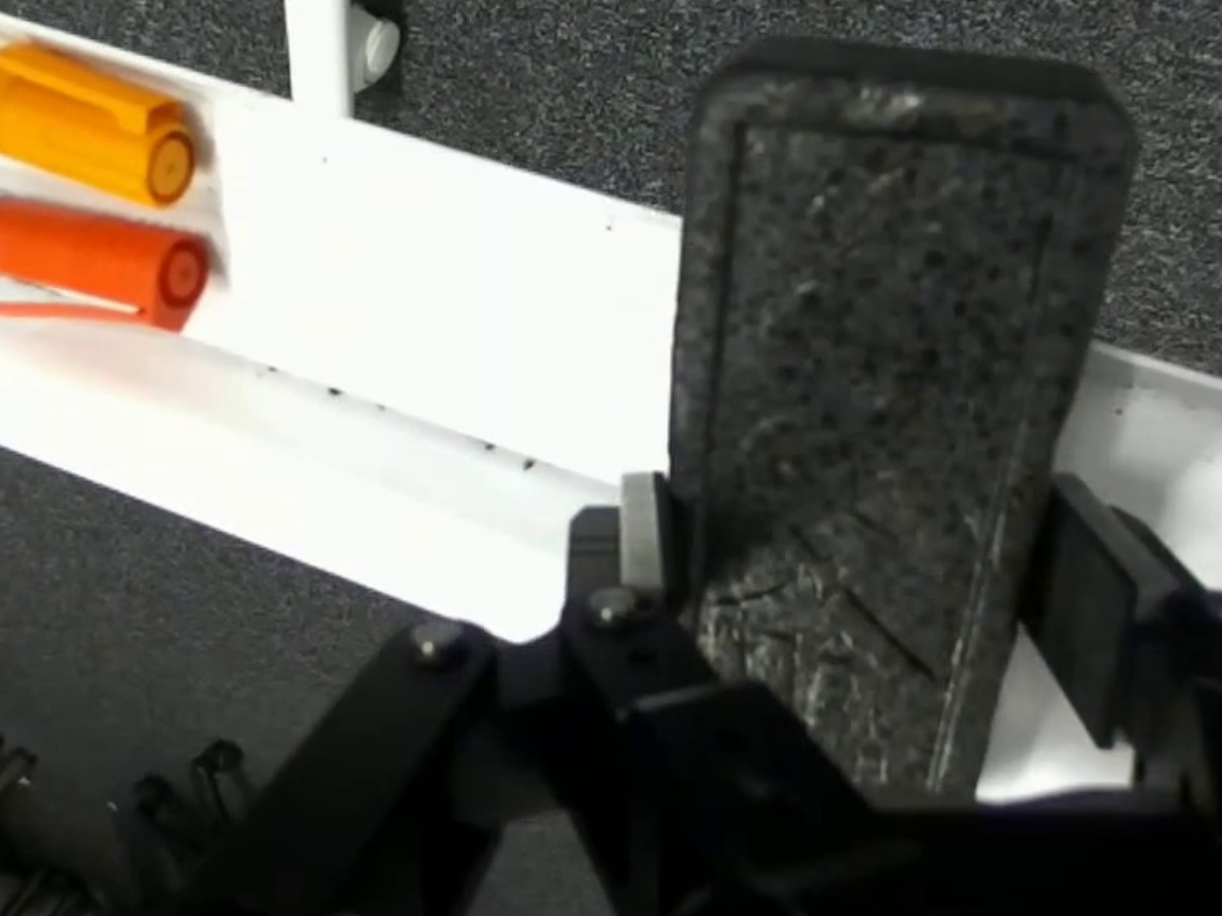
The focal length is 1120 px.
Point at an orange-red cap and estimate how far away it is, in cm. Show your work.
Pixel: (107, 257)
Edges: (85, 317), (94, 213)
Size in the image = sqrt((94 - 85)**2 + (317 - 213)**2) = 104 px
Real size ~ 2.0 cm
Depth = focal length * real size / size in the image = 1120 * 2.0 / 104 = 21.5 cm
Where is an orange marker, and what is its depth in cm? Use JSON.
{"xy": [20, 97], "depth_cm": 19.5}
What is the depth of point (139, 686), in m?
2.110
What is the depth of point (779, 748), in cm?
9.6
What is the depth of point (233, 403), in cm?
22.6
